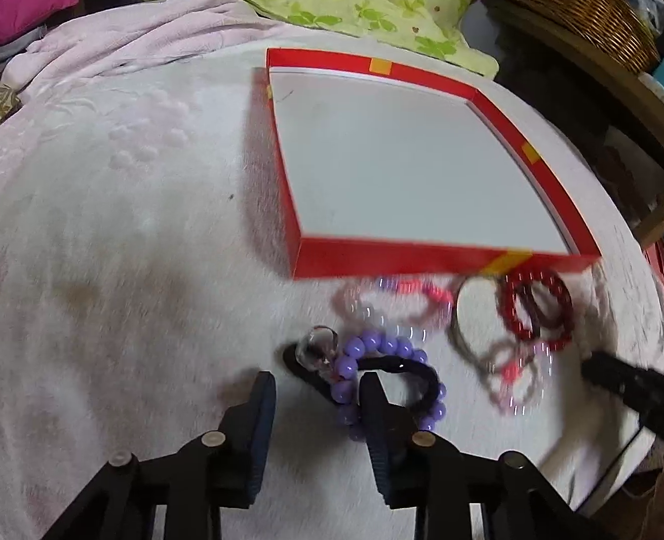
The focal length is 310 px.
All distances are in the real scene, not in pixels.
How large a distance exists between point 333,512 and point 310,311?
91 millimetres

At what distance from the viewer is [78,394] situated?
0.095 meters

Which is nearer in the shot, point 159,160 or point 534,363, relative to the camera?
point 534,363

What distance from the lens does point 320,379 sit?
0.123m

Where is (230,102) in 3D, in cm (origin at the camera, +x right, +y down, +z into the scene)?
(-8.5, -14.9, 23.5)

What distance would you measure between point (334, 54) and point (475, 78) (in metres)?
0.413

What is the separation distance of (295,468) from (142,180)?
18.6cm

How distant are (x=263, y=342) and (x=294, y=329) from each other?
1.5cm

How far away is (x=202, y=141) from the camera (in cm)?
20.0

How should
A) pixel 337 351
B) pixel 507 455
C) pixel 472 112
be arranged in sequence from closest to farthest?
pixel 507 455 → pixel 337 351 → pixel 472 112

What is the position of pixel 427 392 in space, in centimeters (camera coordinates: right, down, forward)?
(4.4, 5.4, 12.8)

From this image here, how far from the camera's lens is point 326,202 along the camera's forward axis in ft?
0.585

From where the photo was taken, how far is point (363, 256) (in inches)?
5.53

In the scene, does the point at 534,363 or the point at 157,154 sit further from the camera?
the point at 157,154

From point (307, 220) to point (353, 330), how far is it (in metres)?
0.064

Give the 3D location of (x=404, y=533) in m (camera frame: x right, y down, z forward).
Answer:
(0.034, 0.114, 0.097)

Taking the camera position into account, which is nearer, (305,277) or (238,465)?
(238,465)

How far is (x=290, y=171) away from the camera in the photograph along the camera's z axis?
18.6cm

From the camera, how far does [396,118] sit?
258 millimetres

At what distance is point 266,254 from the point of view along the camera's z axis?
0.515ft

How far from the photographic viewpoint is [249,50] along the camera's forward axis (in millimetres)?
350

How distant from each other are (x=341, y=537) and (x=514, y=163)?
13.79 inches

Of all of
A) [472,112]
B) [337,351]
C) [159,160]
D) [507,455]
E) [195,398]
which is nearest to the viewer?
[507,455]
